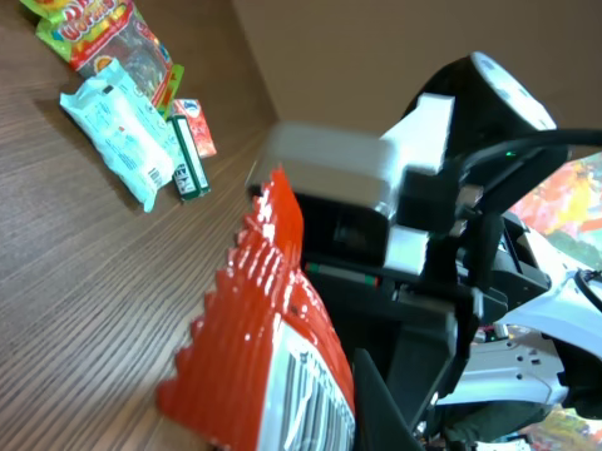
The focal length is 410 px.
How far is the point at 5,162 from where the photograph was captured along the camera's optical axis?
307 mm

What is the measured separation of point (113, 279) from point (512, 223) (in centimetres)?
33.0

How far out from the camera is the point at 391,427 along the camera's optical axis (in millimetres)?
61

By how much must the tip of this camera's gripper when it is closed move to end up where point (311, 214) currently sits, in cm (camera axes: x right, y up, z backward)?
(-0.1, 3.7, -3.2)

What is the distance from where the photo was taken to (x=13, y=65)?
1.089 feet

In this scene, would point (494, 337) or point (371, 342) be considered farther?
point (494, 337)

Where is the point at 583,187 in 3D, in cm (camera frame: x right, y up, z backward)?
(149.1, 20.2, -204.5)

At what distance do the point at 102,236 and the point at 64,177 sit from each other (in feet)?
0.190

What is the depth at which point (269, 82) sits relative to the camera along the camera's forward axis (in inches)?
33.17

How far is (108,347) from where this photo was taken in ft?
1.136

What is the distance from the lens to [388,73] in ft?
2.579

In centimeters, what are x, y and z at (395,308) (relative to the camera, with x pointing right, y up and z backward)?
(3.5, -3.1, -14.9)

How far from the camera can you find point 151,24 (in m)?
0.524

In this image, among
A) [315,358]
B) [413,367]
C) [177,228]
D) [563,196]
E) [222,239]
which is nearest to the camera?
[315,358]

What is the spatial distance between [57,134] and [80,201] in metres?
0.058

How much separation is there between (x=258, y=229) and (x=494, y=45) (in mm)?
825

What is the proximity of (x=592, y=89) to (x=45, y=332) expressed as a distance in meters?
0.911

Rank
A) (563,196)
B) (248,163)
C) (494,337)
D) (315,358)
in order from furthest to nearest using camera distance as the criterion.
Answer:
(563,196) > (248,163) > (494,337) > (315,358)

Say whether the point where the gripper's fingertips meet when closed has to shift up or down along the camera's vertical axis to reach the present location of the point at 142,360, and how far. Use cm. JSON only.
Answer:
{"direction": "down", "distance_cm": 8.8}

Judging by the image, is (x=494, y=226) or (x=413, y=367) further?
(x=494, y=226)

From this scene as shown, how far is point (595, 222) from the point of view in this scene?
2.099m

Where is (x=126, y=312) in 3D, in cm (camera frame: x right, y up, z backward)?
(-15.6, -7.8, -37.4)

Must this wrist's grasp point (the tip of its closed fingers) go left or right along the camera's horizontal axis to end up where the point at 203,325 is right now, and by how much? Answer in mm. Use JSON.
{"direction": "left", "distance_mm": 18}

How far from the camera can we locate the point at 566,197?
208.4cm

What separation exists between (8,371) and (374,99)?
725mm

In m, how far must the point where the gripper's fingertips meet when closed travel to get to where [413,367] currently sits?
0.056
